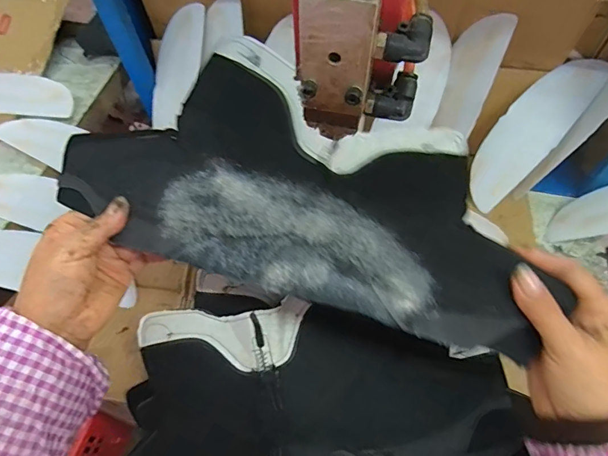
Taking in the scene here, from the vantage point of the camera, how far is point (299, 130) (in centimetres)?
36.0

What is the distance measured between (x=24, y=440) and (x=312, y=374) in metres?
0.23

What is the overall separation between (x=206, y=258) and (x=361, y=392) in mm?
195

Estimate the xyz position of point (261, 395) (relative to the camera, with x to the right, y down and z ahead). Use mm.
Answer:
(-40, 159, 405)

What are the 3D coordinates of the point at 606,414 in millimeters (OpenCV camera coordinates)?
(183, 113, 254)

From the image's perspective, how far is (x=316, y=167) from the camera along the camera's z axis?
35.8 centimetres

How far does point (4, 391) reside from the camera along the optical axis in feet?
0.93

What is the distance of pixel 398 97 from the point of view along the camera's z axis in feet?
0.77

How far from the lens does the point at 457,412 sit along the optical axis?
1.244ft

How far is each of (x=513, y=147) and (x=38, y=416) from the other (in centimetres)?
56.3

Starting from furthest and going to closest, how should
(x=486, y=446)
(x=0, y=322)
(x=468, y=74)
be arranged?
1. (x=468, y=74)
2. (x=486, y=446)
3. (x=0, y=322)

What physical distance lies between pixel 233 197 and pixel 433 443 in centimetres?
27.5

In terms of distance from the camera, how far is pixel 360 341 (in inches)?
16.46

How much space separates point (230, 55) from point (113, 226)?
17.1cm

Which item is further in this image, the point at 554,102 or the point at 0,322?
the point at 554,102

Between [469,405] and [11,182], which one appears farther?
[11,182]

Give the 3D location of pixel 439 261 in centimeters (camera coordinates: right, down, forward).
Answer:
(10.2, 2.5, 31.8)

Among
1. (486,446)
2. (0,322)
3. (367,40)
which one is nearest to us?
(367,40)

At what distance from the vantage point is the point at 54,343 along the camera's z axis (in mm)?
303

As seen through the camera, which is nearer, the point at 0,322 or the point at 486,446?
the point at 0,322

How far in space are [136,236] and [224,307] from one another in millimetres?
125

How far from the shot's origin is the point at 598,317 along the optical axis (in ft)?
0.91

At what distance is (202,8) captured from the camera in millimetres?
538
